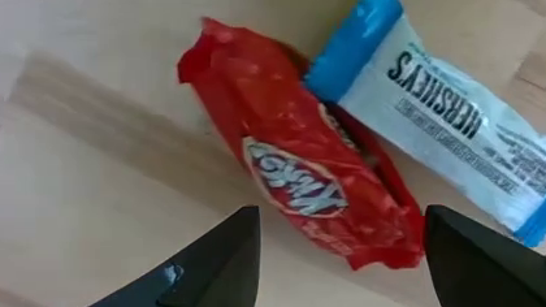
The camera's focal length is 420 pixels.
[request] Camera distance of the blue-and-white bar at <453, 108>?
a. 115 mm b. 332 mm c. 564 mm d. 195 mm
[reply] a
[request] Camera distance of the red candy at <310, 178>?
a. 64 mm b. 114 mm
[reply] b
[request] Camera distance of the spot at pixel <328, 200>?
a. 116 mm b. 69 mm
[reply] a
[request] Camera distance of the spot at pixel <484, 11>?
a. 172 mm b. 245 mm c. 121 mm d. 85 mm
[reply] c
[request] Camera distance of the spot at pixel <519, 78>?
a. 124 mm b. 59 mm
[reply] a
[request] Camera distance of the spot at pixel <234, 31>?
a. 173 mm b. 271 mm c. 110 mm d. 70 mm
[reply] c
